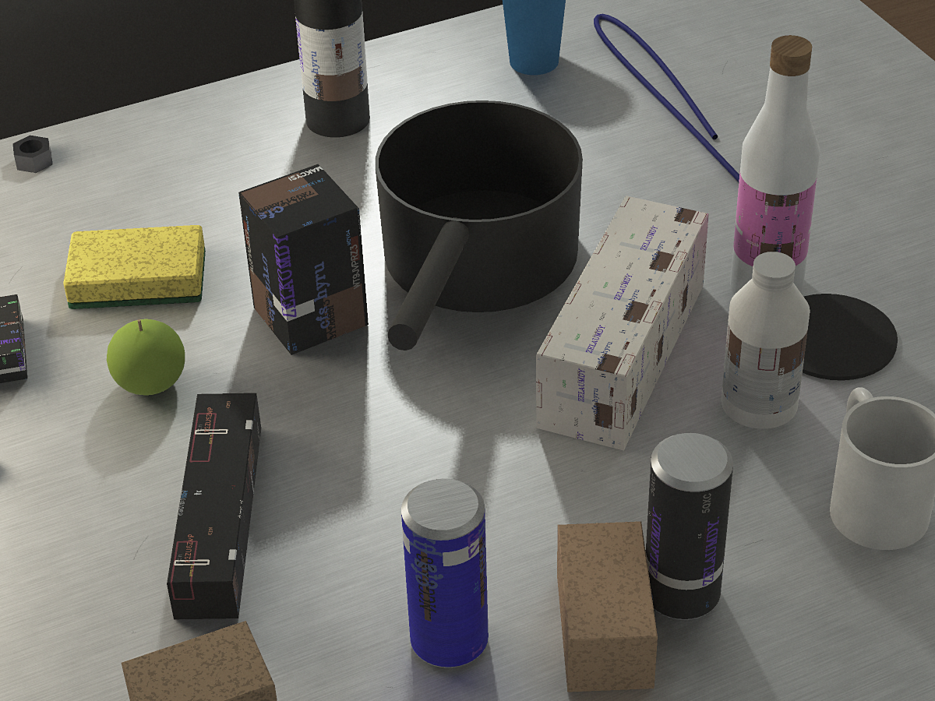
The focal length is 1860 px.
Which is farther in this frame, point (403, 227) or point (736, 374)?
point (403, 227)

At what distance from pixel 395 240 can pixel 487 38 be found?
393 millimetres

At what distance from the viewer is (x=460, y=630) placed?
121.7 cm

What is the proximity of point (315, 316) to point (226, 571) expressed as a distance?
279 mm

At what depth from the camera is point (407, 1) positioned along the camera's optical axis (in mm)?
2022

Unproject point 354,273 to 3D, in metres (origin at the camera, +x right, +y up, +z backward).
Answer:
(-0.089, 0.061, -1.471)

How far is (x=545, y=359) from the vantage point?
1.37 metres

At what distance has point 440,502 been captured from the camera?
1.18 meters

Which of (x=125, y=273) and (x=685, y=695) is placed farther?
(x=125, y=273)

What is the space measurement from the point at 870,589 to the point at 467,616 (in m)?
0.29

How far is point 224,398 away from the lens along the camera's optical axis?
1.39 metres

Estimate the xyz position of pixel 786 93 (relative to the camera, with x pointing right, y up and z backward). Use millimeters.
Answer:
(240, 193, -1395)

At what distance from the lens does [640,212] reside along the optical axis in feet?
4.89

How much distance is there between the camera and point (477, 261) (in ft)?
4.87

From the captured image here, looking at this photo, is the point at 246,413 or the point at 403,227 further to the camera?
the point at 403,227

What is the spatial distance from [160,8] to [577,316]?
2.343ft

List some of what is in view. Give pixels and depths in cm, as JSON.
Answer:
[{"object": "can", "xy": [687, 524], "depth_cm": 120.4}, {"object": "bottle", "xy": [777, 168], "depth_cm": 142.4}]

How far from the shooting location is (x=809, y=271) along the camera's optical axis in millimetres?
1550
